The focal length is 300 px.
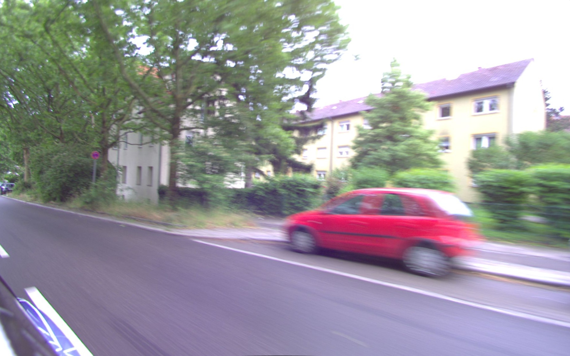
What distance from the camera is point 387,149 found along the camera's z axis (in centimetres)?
1572

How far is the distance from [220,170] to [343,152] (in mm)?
24785

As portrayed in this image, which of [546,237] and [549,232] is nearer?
[546,237]

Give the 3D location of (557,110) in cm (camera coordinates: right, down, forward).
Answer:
(3041, -716, 3257)

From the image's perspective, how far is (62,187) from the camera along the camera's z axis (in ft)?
59.9

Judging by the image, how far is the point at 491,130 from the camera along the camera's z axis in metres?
22.4

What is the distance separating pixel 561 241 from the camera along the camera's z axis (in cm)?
819

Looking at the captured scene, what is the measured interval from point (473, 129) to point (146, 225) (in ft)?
80.2

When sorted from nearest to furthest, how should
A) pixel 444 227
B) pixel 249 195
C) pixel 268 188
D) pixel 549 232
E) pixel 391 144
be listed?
pixel 444 227
pixel 549 232
pixel 391 144
pixel 249 195
pixel 268 188

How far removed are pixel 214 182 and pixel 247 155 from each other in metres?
2.89

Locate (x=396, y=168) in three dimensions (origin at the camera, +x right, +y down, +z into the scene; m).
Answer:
(5.62, -0.40, 14.32)

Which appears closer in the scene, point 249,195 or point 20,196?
point 249,195

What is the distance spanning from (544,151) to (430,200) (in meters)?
16.6

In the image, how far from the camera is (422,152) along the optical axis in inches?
532

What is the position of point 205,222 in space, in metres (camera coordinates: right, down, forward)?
(-2.39, 1.41, 9.43)

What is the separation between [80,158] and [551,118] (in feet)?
153

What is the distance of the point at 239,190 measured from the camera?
17.0 meters

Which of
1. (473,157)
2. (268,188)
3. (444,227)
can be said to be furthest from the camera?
(473,157)

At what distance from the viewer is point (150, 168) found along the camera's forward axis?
24776mm

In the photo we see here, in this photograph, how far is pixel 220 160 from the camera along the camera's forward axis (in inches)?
378

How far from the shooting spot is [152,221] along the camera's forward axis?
393 inches

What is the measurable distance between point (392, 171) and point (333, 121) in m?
19.6
